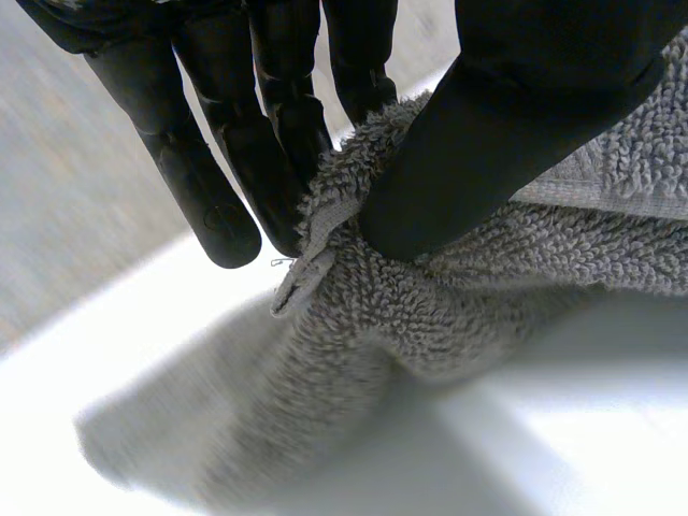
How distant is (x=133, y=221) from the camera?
0.528 meters

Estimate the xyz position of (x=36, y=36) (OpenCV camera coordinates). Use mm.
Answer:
(-323, -236, 438)

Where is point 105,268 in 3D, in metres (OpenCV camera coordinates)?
(-0.302, 0.008, 0.529)

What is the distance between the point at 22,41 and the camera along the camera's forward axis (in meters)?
0.434

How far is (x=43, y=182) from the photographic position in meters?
0.476

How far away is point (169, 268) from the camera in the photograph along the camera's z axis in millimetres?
489

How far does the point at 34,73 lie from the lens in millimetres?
446

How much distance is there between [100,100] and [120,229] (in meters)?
0.151

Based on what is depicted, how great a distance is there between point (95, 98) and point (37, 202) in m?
0.137

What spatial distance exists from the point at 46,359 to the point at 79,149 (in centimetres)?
23.5

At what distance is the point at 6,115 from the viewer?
17.54 inches

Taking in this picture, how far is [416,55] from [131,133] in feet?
1.361

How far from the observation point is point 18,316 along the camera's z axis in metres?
0.503

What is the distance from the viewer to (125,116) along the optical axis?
1.612ft

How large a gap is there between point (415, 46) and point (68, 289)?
0.581 meters

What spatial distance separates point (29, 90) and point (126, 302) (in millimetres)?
248

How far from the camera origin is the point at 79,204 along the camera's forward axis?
0.497m

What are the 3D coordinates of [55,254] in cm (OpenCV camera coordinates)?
(-34.7, -0.9, 50.1)
